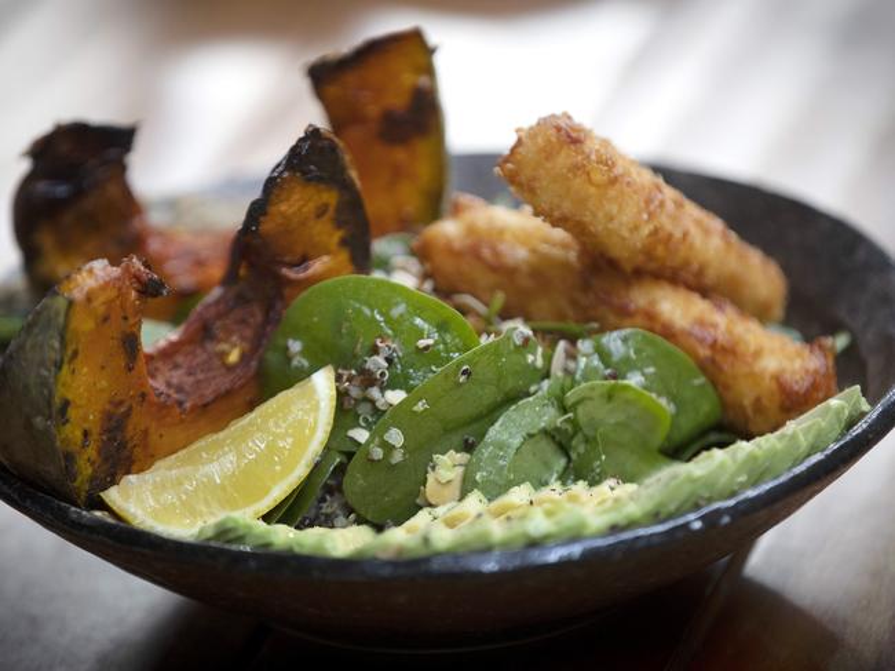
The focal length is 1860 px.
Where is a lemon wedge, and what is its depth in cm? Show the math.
Location: (233, 463)
Edges: (128, 521), (335, 408)
Apparent size = √((335 − 128)² + (521 − 408)²) = 236 px
Real size ≈ 5.3 cm
Depth = focal length × real size ÷ apparent size = 1860 × 5.3 ÷ 236 = 41.8 cm
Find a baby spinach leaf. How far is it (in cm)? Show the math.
Location: (353, 342)
Edges: (262, 364), (468, 325)
Apparent size = √((468 − 262)² + (364 − 325)²) = 210 px
Real size ≈ 5.0 cm
Depth = focal length × real size ÷ apparent size = 1860 × 5.0 ÷ 210 = 44.3 cm
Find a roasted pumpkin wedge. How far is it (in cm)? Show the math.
Location: (102, 217)
Edges: (28, 172), (215, 283)
Apparent size = √((215 − 28)² + (283 − 172)²) = 217 px
Real size ≈ 6.1 cm
Depth = focal length × real size ÷ apparent size = 1860 × 6.1 ÷ 217 = 52.3 cm
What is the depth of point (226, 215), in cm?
58.6
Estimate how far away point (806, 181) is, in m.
0.651
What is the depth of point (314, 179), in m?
0.442
